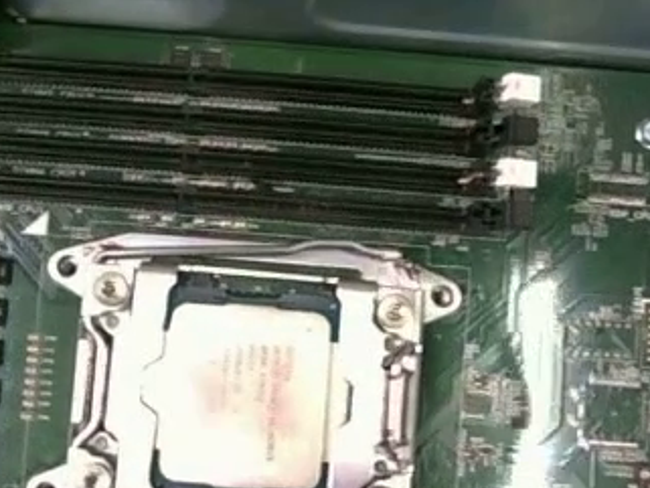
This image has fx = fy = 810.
Q1. Roughly how far is the point at 474,207 from the spot @ 122,391 in the actual scene? (Unit: meters)
A1. They're about 0.096m apart.

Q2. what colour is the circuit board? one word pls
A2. Green

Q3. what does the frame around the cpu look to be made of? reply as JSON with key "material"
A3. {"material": "metal"}

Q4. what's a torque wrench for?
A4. Tightening fasteners to a set torque

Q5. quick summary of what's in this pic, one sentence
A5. A close-up of a computer motherboard with a processor held in a socket and a row of dark memory slots above it.

Q6. I'm checking: the spot @ 122,391 further than 0.09m from the camera?
A6. yes

